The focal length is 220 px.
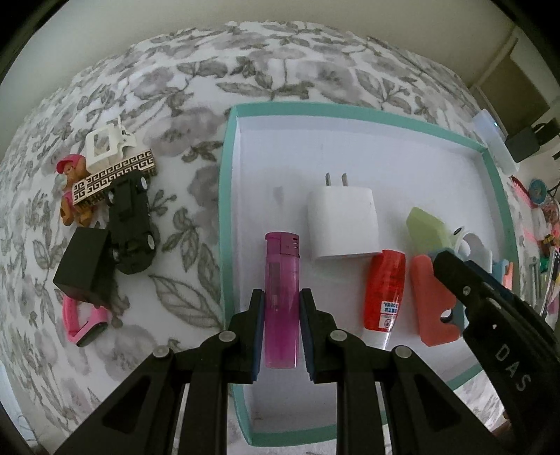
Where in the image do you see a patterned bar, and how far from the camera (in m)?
(109,177), 0.125 m

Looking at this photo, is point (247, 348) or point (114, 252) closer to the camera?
point (247, 348)

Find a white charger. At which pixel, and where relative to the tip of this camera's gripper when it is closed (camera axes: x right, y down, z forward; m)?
(343, 220), offset (0.037, -0.046, -0.011)

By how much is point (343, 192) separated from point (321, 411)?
0.154 metres

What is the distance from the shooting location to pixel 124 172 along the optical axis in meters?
0.132

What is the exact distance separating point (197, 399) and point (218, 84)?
0.249 metres

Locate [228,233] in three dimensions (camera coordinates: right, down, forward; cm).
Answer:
(-2.9, -0.4, 12.0)

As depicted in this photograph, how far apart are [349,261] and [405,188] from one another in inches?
3.36

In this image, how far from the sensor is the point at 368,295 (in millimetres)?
126

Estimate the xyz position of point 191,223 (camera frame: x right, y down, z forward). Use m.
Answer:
(-0.063, -0.012, 0.146)

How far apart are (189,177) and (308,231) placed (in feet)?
0.326

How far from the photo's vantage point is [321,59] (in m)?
0.194

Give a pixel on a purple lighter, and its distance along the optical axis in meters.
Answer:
(281,273), 0.122 meters

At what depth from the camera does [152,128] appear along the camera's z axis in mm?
162

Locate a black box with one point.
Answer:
(83, 265)

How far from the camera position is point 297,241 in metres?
0.131

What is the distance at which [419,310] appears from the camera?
123 millimetres

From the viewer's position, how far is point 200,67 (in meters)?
0.180

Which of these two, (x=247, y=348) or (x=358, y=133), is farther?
(x=358, y=133)

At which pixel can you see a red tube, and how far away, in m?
(383, 290), 0.119 m

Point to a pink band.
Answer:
[83, 321]

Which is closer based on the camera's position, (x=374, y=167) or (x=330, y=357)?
(x=330, y=357)

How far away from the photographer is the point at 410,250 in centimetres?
14.6
